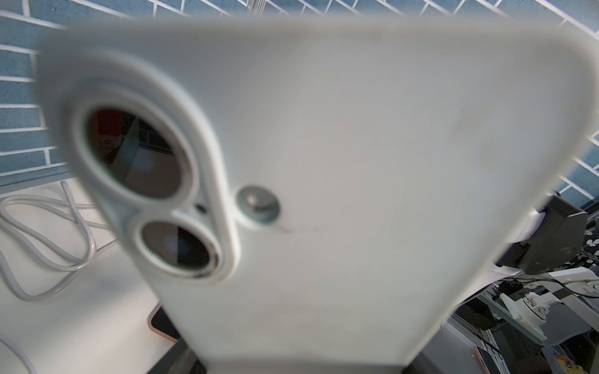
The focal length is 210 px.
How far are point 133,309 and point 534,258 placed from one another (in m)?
0.577

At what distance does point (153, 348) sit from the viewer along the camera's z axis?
1.021 feet

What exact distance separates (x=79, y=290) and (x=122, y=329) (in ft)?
0.290

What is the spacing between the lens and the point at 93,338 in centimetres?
28.9

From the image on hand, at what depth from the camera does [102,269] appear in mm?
351

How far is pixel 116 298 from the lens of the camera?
0.332 m

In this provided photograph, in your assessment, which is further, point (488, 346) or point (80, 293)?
point (488, 346)

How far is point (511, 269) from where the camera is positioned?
298 mm

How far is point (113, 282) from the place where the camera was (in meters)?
0.344

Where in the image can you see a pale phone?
[357,161]

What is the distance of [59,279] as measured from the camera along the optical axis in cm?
31.5

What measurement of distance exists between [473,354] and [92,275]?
3.351ft

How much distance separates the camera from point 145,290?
359 mm

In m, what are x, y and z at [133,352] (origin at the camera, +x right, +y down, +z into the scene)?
(-0.227, 0.203, 0.298)

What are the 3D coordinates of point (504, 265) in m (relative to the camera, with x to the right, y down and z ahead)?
(0.300, 0.085, 0.296)

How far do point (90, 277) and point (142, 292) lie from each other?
0.260ft
